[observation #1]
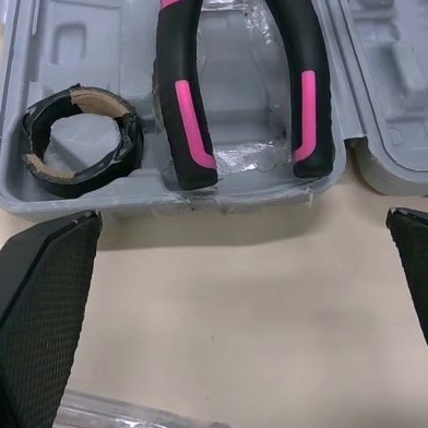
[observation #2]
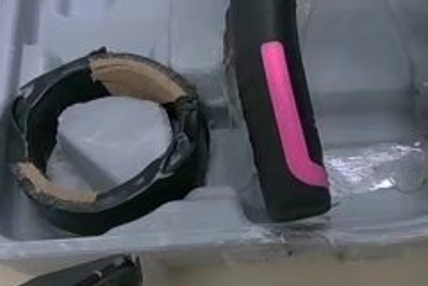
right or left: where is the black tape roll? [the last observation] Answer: left
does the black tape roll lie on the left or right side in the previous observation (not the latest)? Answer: left
